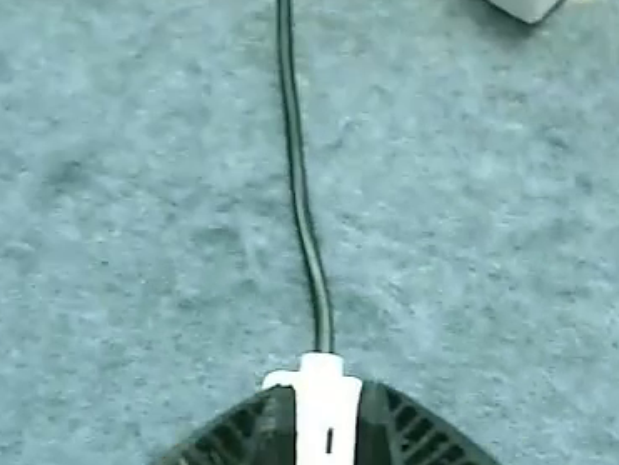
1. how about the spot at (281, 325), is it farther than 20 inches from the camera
no
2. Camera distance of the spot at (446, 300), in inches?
8 inches
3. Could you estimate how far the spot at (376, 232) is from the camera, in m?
0.22 metres
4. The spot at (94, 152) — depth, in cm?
24 centimetres
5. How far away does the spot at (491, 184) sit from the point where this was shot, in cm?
22 centimetres
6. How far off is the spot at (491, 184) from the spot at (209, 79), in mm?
95 millimetres
